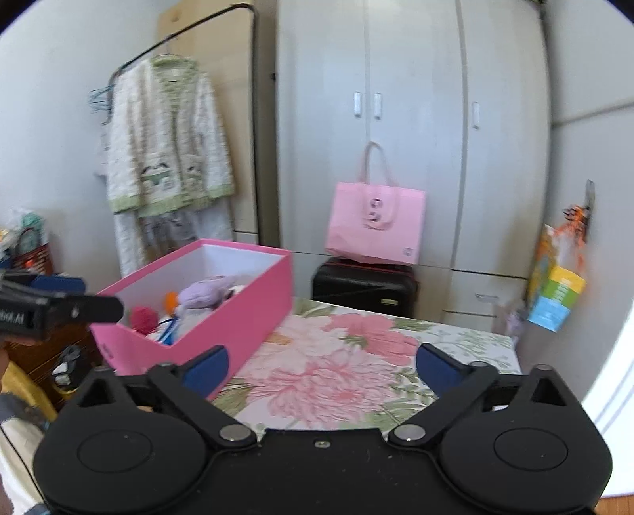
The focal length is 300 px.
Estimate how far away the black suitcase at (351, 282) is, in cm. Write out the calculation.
True span ≈ 35.4 cm
Opposite edges: (313, 276), (417, 293)
Span in the image = sqrt((417 - 313)^2 + (293 - 276)^2) = 105 px
Distance = focal length * true span / span in the image = 300 * 35.4 / 105 = 101.1 cm
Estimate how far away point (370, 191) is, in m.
0.97
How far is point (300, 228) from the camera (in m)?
1.18
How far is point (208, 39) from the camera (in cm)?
100.7
